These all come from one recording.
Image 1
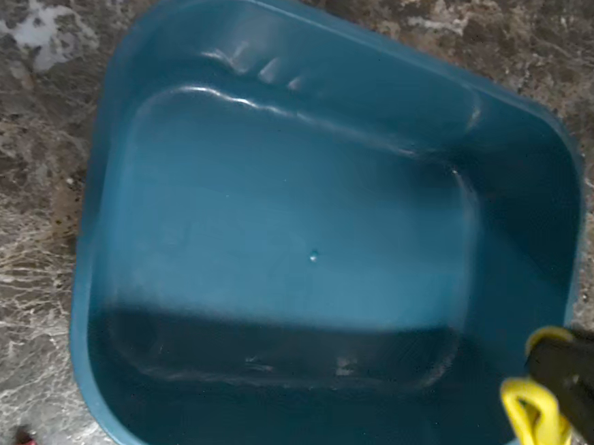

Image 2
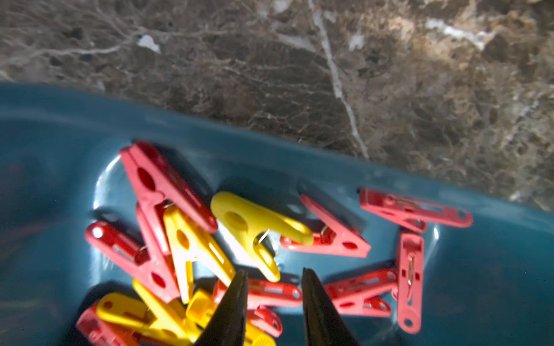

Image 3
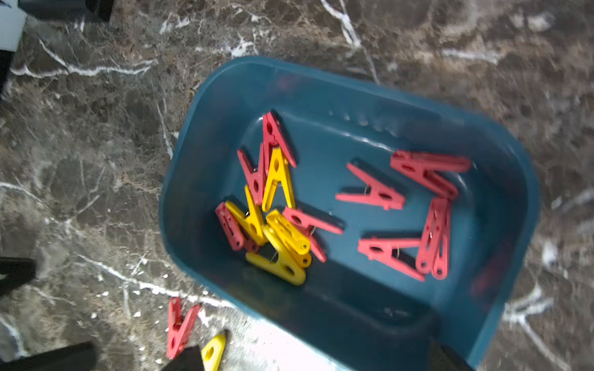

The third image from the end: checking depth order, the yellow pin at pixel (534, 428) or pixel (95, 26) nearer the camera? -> the yellow pin at pixel (534, 428)
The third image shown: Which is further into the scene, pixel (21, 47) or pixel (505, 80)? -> pixel (21, 47)
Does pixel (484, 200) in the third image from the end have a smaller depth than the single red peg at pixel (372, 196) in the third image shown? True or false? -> false
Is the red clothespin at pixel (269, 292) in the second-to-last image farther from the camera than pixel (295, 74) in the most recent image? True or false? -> false
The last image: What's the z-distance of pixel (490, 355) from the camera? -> about 180 millimeters
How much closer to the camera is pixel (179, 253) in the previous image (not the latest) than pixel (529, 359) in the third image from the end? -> 79 millimeters
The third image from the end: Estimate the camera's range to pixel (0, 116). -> about 189 millimeters
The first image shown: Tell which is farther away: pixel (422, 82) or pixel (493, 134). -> pixel (493, 134)
